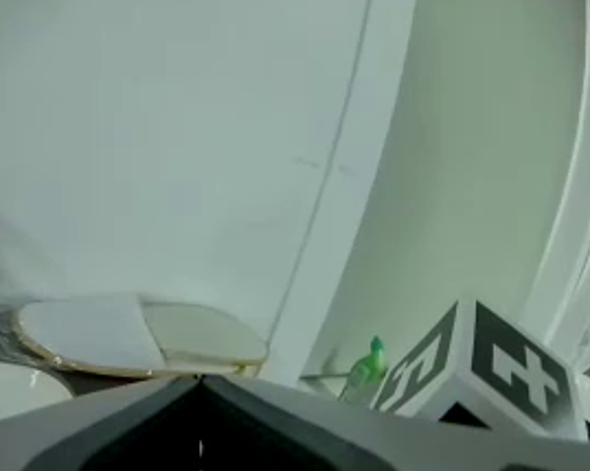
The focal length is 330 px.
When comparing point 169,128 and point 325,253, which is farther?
point 325,253

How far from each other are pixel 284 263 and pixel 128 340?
0.250 meters

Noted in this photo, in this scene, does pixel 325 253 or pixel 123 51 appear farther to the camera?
pixel 325 253

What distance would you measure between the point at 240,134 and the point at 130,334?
0.897 feet

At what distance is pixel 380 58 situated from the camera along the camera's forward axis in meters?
0.471

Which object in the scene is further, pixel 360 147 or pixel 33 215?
pixel 360 147

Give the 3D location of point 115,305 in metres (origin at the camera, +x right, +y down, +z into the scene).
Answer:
(-0.211, 0.088, 0.352)

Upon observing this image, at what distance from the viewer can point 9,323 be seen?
0.861 feet

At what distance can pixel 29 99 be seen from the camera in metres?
0.258

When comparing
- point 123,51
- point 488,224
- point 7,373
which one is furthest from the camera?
point 488,224

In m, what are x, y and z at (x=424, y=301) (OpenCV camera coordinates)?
(0.374, 0.188, 0.965)

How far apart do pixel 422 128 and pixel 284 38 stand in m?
0.485

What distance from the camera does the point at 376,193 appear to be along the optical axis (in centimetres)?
73.9

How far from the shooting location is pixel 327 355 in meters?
0.852

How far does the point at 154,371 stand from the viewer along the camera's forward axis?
0.304 m

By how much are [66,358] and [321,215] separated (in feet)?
1.247

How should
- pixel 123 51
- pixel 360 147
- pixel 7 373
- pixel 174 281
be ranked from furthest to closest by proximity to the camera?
pixel 360 147 → pixel 174 281 → pixel 123 51 → pixel 7 373

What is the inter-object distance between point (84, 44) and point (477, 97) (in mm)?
943

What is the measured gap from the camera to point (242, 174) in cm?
41.7

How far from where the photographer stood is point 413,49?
694mm

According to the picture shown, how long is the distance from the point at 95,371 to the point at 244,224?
0.849 feet

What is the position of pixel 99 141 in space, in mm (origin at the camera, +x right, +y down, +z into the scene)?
(-212, -106, 313)

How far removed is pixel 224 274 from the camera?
452mm
